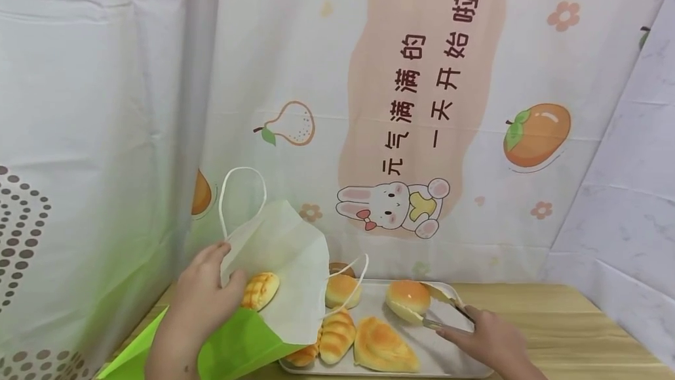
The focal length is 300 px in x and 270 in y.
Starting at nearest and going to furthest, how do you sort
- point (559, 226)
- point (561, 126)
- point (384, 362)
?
1. point (384, 362)
2. point (561, 126)
3. point (559, 226)

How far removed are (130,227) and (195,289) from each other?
24.8 cm

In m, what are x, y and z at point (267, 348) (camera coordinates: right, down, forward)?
(-0.084, 0.213, 0.365)

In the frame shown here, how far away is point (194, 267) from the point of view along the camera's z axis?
1.118 feet

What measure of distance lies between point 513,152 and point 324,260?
18.31 inches

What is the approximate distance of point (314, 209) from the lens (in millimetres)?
674

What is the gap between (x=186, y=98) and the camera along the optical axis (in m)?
0.580

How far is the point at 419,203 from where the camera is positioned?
2.175ft

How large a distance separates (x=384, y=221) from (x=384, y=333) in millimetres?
262

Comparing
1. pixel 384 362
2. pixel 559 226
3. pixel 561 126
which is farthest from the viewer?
pixel 559 226

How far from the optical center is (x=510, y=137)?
2.043 feet

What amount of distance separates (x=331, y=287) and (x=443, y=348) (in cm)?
25.5

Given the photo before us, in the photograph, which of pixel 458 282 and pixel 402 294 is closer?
pixel 402 294

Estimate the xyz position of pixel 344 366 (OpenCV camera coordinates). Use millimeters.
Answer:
(13, 335, 506)

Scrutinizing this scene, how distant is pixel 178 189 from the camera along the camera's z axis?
638 mm

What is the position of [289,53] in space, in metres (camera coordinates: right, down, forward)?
(-0.085, -0.271, 0.567)

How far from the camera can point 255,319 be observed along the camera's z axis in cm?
36.4

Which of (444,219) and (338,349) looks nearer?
(338,349)

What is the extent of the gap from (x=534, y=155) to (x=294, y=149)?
0.506 m

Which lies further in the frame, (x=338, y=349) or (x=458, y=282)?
(x=458, y=282)

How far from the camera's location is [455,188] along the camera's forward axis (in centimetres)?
65.6

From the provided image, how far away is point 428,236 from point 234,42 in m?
0.573

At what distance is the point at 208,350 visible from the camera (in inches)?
15.34
